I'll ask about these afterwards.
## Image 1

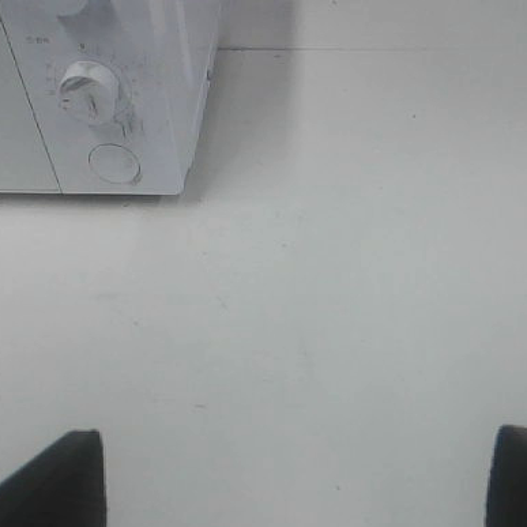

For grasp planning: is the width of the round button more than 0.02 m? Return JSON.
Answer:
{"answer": true}
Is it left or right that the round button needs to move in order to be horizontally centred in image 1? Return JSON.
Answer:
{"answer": "right"}
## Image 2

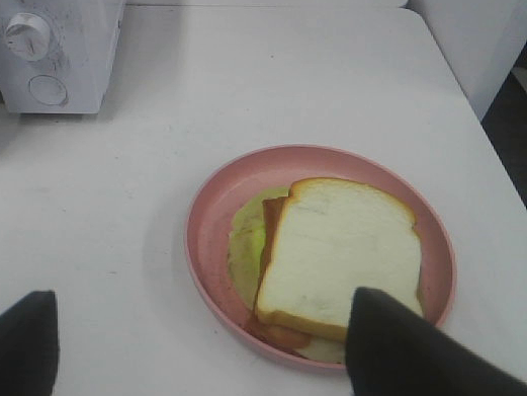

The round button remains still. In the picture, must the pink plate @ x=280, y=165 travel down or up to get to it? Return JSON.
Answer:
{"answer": "up"}
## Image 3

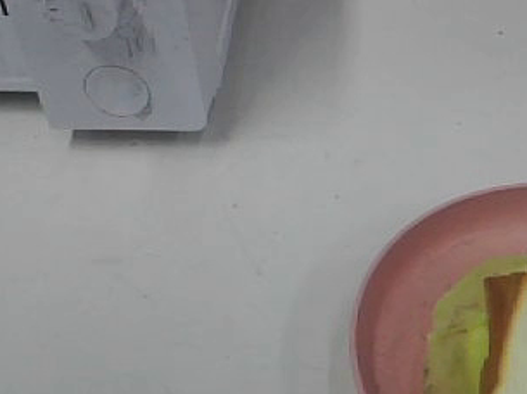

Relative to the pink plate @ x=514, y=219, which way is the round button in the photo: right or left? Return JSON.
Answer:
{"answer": "left"}
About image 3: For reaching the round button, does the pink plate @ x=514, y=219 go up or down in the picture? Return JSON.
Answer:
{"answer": "up"}
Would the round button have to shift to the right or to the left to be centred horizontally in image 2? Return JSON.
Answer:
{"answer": "right"}
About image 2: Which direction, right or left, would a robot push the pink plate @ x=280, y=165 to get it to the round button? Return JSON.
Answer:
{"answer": "left"}
